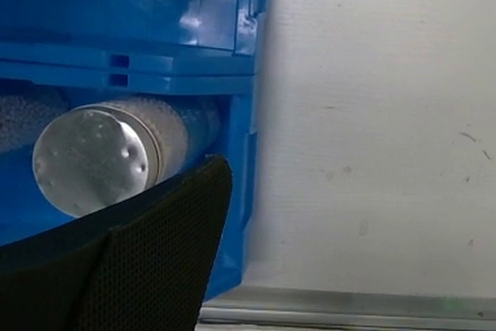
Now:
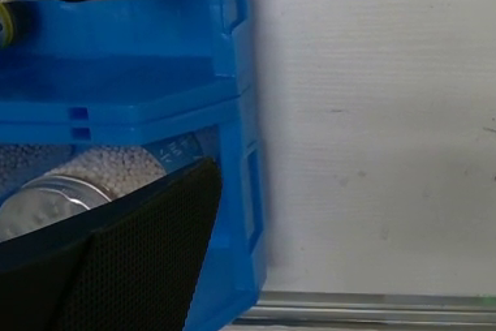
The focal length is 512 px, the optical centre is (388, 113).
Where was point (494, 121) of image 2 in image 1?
[469, 127]
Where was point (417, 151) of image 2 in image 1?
[400, 151]
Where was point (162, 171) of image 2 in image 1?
[183, 127]
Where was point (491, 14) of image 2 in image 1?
[471, 33]
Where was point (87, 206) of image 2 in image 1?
[133, 130]
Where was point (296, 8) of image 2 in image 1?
[305, 12]
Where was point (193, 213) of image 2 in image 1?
on the gripper
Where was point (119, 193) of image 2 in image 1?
[155, 129]
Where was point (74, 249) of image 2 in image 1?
on the gripper
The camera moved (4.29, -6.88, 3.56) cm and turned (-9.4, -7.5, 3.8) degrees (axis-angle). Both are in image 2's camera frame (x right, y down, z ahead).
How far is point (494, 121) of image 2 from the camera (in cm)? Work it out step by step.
Match in image 1: (469, 127)
Lens distortion: small
Without the rotation = (469, 127) rotated by (9.4, 7.5, -3.8) degrees = (539, 34)
Parallax in y = 34 − 121 = -87 px
Pixels from centre = 34 − 113 = -79 px
Depth = (focal length × move down − pixels from centre × move ahead) ÷ parallax = (512 × (-6.88) − (-79) × 3.56) ÷ (-87) = (-3522.56 − (-281.24)) ÷ (-87) = -3241.32 ÷ (-87) = 37.3 cm
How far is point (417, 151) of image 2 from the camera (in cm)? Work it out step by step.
Match in image 1: (400, 151)
Lens distortion: small
Without the rotation = (400, 151) rotated by (9.4, 7.5, -3.8) degrees = (468, 64)
Parallax in y = 64 − 151 = -87 px
Pixels from centre = 64 − 113 = -49 px
Depth = (focal length × move down − pixels from centre × move ahead) ÷ parallax = (512 × (-6.88) − (-49) × 3.56) ÷ (-87) = (-3522.56 − (-174.44)) ÷ (-87) = -3348.12 ÷ (-87) = 38.5 cm
